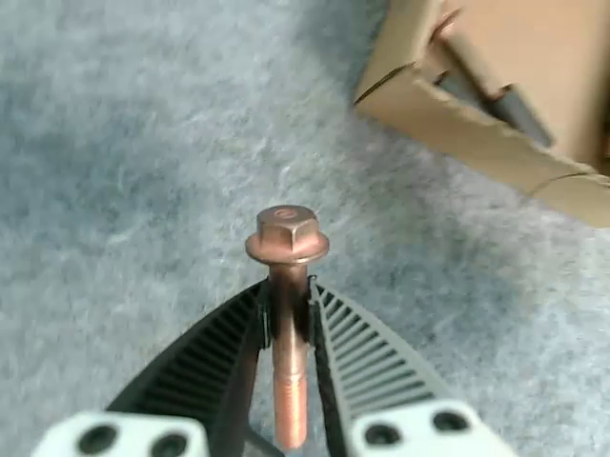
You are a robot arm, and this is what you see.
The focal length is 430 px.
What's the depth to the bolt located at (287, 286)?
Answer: ~0.118 m
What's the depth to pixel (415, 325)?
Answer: ~0.206 m
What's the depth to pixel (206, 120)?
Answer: ~0.187 m
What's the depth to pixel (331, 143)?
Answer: ~0.201 m
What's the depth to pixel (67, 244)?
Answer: ~0.170 m
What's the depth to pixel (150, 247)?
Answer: ~0.178 m
